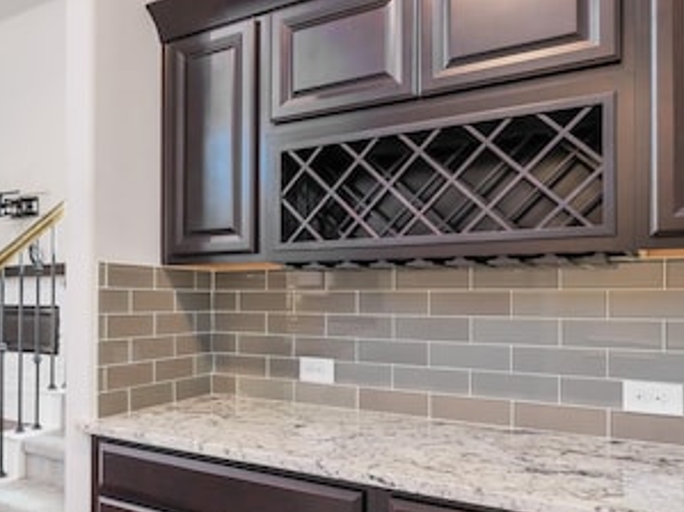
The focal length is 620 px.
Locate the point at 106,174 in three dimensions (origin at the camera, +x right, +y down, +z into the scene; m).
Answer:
(-0.74, -0.25, 1.83)

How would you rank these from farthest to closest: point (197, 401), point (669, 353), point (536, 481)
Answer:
point (197, 401)
point (669, 353)
point (536, 481)

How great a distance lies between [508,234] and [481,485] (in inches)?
24.1

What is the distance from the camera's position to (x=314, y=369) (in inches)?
84.6

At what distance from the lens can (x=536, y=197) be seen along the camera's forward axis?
1813 millimetres

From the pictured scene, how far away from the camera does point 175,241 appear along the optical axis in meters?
2.02

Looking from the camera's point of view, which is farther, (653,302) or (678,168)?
(653,302)

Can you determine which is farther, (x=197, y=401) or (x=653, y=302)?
(x=197, y=401)

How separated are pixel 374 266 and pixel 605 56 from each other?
78 centimetres

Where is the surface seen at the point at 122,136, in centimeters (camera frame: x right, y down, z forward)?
(-72, -39, 191)

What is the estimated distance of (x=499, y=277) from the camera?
1957 mm

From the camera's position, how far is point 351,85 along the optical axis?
1805 mm

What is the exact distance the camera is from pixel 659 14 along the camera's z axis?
5.07 feet

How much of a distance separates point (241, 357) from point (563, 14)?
1.43 m

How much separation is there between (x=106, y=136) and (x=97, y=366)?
2.36 ft

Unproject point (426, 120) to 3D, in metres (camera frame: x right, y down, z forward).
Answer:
(0.20, -0.35, 1.72)

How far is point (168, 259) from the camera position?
204 centimetres

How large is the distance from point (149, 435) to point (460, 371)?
37.7 inches

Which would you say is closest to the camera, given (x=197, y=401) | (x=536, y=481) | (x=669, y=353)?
(x=536, y=481)

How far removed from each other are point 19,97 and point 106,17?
15.7 ft

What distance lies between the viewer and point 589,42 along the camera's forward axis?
5.22ft

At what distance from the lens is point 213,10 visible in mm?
1972

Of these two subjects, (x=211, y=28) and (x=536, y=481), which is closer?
(x=536, y=481)
